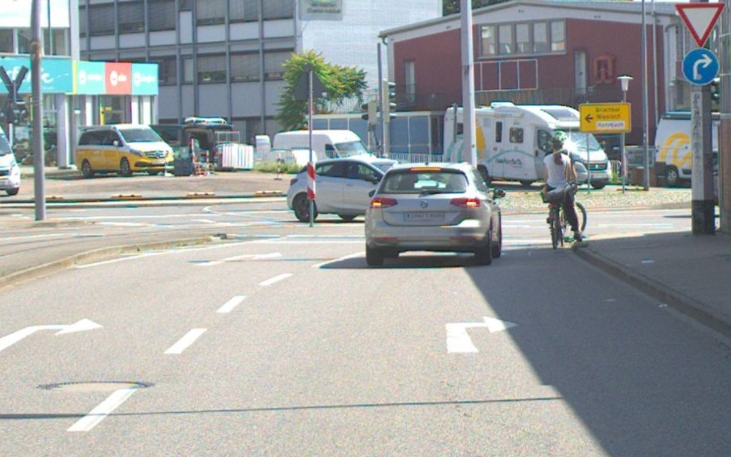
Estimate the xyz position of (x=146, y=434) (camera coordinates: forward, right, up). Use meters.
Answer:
(15.46, -1.22, -1.15)

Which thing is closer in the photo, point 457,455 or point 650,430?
point 457,455

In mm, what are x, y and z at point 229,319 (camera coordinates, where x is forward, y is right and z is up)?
(26119, -1283, -859)

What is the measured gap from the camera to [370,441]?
1508 centimetres

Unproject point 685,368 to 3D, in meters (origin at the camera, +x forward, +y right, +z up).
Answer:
(19.81, 2.30, -1.01)

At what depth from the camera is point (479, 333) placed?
2429cm

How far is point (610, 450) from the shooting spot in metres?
14.6

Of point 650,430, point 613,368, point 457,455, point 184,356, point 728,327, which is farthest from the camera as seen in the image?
point 728,327

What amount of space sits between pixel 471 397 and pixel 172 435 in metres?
3.11

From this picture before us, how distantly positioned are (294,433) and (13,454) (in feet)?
5.92

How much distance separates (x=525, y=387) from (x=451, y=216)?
66.1 feet

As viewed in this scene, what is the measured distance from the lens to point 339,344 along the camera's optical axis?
74.5 feet

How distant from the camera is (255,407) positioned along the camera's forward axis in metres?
17.2

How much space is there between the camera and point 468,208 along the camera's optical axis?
127ft

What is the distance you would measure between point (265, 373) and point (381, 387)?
1.59 m

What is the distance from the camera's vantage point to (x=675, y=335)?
23770 mm

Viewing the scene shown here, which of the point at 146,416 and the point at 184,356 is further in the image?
the point at 184,356

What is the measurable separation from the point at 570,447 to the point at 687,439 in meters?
0.71

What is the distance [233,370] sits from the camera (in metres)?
20.0

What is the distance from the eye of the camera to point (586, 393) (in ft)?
59.0

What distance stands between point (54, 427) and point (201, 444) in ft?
4.29

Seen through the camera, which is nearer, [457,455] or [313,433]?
[457,455]

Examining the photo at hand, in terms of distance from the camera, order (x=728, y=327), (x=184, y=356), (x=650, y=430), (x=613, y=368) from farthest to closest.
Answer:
(x=728, y=327) > (x=184, y=356) > (x=613, y=368) > (x=650, y=430)
